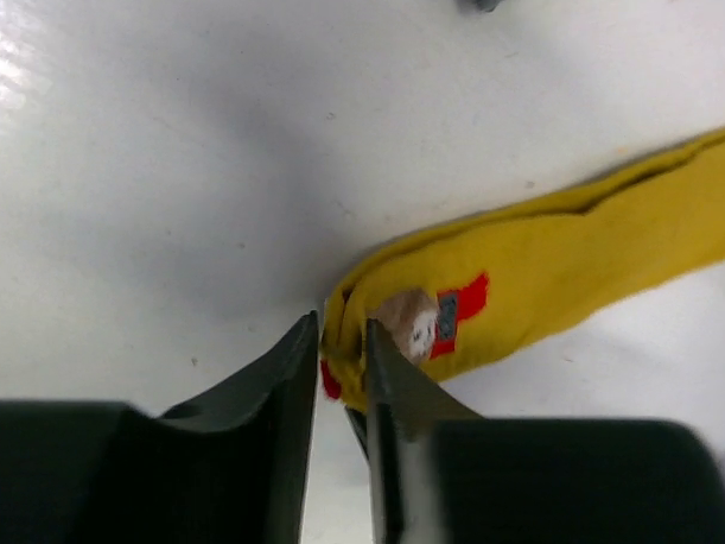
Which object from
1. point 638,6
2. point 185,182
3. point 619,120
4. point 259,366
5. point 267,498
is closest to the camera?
point 267,498

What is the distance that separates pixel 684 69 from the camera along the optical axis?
178 millimetres

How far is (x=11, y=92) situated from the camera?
0.103 m

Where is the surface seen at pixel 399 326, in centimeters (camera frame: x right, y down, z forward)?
(1.4, 2.1, 17.8)

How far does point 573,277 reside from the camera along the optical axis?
0.695 ft

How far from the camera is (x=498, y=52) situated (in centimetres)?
14.4

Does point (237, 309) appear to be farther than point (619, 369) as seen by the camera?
No

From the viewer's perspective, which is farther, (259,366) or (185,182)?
(185,182)

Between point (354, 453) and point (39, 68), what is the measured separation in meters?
0.217

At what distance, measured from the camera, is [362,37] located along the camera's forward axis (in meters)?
0.125

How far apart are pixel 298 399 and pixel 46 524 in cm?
6.7

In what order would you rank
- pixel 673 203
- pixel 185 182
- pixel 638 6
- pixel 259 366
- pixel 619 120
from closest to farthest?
pixel 259 366 < pixel 185 182 < pixel 638 6 < pixel 619 120 < pixel 673 203

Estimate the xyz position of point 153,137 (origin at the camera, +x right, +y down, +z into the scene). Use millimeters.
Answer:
(-54, -35, 120)

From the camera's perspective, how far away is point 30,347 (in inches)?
5.68

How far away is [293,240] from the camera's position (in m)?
0.155

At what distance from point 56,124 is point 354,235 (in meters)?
0.092

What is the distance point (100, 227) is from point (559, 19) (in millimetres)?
152

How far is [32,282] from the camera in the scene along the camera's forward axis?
131 mm

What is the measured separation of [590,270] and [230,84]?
0.571 ft

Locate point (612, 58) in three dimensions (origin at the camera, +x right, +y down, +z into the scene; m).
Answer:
(0.088, -0.075, 0.161)

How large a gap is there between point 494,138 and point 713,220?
0.459 ft

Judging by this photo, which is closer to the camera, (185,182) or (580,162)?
(185,182)

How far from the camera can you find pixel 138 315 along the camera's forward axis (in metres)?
0.149
